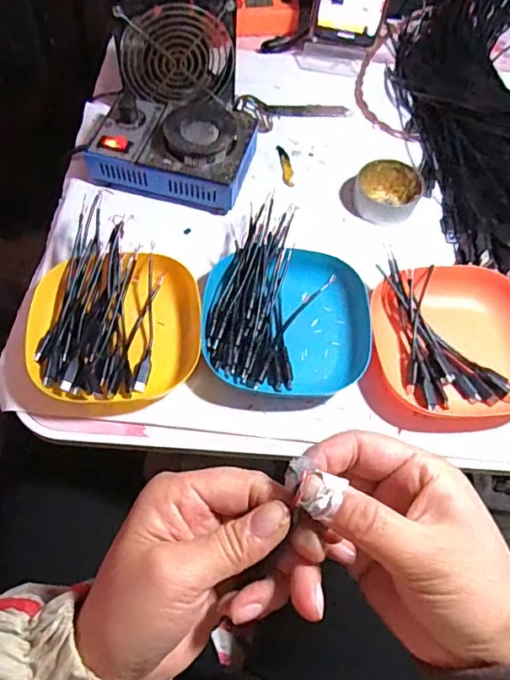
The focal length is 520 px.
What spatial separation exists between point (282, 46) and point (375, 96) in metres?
0.135

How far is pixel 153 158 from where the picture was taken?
500 mm

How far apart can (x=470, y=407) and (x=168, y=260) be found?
282 mm

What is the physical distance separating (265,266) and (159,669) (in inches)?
12.47

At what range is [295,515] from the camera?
0.727 ft

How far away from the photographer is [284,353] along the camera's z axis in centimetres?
44.2

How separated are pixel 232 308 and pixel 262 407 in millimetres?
87

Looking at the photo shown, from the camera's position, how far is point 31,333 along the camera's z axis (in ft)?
1.363

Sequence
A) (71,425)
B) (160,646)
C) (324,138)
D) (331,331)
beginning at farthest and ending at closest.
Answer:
1. (324,138)
2. (331,331)
3. (71,425)
4. (160,646)

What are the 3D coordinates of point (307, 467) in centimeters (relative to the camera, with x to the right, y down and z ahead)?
(2.3, 5.7, 22.8)

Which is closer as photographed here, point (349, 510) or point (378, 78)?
point (349, 510)

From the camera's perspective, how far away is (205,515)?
23.3cm

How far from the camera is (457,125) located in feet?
1.786

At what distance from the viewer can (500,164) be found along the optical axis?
1.649 ft

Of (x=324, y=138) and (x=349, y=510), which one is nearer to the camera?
(x=349, y=510)

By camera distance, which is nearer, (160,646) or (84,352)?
(160,646)

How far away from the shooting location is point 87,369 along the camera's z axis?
41.1 cm

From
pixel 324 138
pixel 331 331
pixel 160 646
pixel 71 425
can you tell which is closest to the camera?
pixel 160 646

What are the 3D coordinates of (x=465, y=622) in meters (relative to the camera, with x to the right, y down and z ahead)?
(0.085, 0.114, 0.208)

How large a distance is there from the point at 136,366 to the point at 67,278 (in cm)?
10.0

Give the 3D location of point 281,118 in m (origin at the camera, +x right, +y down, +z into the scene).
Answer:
(0.028, -0.246, 0.596)

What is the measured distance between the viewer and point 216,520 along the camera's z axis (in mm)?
236

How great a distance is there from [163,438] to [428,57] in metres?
0.527
